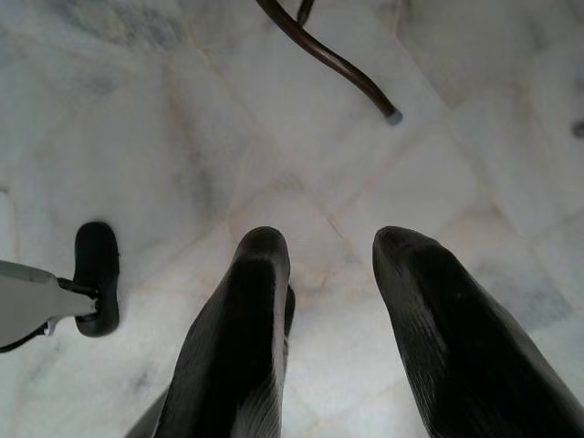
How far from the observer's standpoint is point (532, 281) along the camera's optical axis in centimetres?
65.2

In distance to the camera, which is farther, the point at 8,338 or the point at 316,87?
the point at 316,87

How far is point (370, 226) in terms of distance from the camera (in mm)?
651

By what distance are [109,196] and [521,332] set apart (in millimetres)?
695

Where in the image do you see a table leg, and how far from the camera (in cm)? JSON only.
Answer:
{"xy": [328, 55], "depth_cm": 53.6}

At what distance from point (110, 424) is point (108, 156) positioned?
47.4cm

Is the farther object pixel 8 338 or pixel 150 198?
pixel 150 198

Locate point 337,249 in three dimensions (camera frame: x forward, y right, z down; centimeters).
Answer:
(65.0, 7.9, 6.1)

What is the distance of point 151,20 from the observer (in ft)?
2.169

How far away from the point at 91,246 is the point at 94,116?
233 mm

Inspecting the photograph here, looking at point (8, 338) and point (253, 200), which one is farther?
point (253, 200)

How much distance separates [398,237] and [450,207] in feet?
2.040

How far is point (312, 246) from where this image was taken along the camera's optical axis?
65.0cm

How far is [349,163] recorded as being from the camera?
655 millimetres

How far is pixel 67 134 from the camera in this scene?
2.147 feet

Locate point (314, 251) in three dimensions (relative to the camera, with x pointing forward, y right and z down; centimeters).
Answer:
(65.0, 3.9, 6.4)

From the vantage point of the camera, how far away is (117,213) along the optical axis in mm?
651

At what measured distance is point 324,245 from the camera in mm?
650
